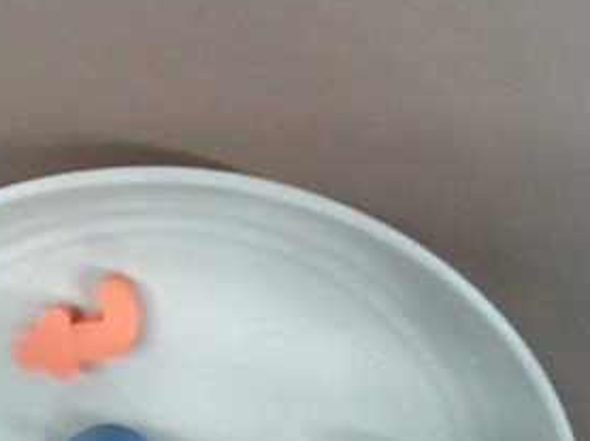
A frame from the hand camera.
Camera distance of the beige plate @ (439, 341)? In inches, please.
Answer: 7.5 inches.
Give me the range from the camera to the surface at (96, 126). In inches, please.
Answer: 7.1 inches.
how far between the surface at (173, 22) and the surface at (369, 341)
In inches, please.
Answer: 3.3 inches.
